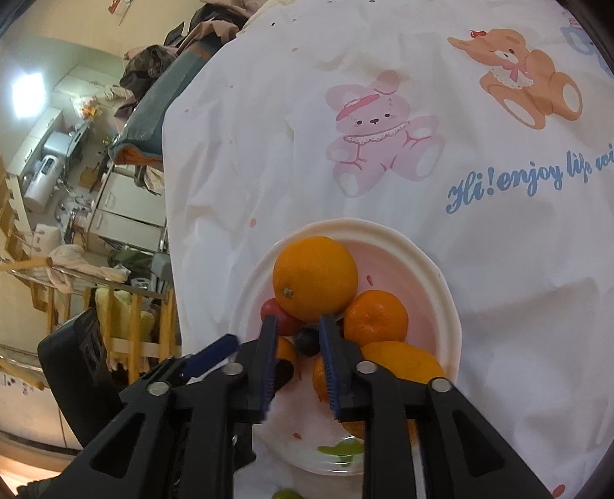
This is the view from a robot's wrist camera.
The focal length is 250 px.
Taking depth into account, what's the distance between the dark berry at pixel (307, 341) and the large orange at pixel (315, 279) in cm? A rough figure will do.
Answer: Roughly 6 centimeters in a straight line.
Work out how far the dark berry at pixel (307, 341) is from the camera's viewpoint. In cm, please. A rough figure will do.
Answer: Depth: 18 centimeters.
Does the gap between the lens and the pink rabbit at pixel (381, 129) exceed 10 centimeters? (yes/no)
Answer: Yes
The spot at (132, 262) further away than the large orange at pixel (315, 279)? (yes/no)
Answer: Yes
Tell me how far into the scene the spot at (118, 170) sits, measured from the camera. In cm, please. A rough figure will do.
Answer: The camera is 190 centimeters from the spot at (118, 170).
From this vantage point, how far off is the spot at (322, 266) in cm? A rough figure will do.
Answer: It's 16 centimeters away.
Is the spot at (147, 256) out past 340 centimeters from the camera? (yes/no)
Answer: No
Looking at this photo, what's the depth of the spot at (397, 214) in cm? A rough figure will do.
Answer: Estimated at 17 centimeters.
